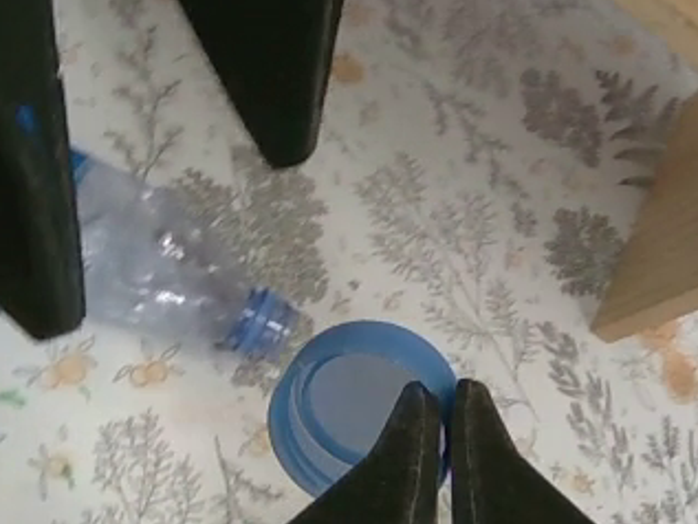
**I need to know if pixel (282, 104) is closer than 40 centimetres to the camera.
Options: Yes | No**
Yes

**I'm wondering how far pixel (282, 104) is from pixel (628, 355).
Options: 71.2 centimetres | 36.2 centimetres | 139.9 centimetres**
36.2 centimetres

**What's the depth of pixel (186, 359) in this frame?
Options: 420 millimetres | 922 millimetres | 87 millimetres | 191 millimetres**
420 millimetres

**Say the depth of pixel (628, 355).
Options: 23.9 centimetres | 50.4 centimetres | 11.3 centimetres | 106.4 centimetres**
50.4 centimetres

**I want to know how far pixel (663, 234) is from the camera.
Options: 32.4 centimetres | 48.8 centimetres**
48.8 centimetres

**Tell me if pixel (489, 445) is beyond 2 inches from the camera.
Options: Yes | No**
Yes

